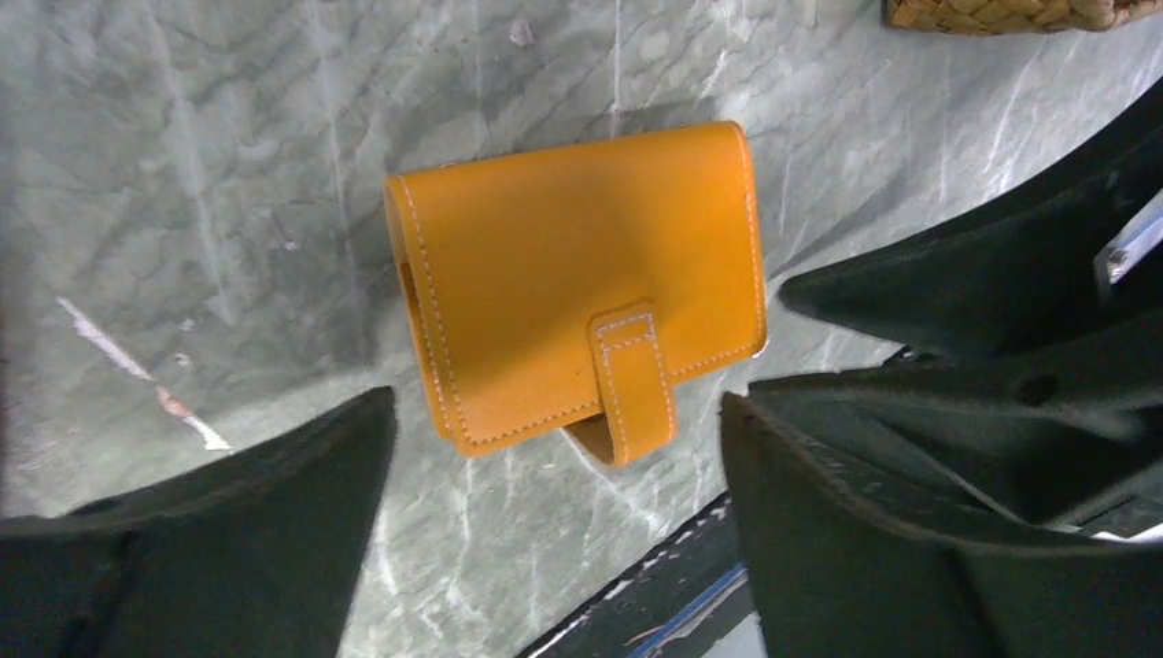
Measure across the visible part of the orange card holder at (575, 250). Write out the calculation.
Real span ≈ 8.9 cm
Opposite edges: (562, 147), (614, 466)
Span in pixels = √((614 - 562)² + (466 - 147)²) = 323 px
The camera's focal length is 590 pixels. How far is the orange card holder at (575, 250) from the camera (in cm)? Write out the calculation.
Depth = focal length × real span / span in pixels = 590 × 8.9 / 323 = 16.3 cm
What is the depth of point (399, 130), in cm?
13.9
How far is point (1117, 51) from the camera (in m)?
0.297
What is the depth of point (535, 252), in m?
0.147
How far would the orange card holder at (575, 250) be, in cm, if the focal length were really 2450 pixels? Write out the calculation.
Depth = focal length × real span / span in pixels = 2450 × 8.9 / 323 = 67.5 cm
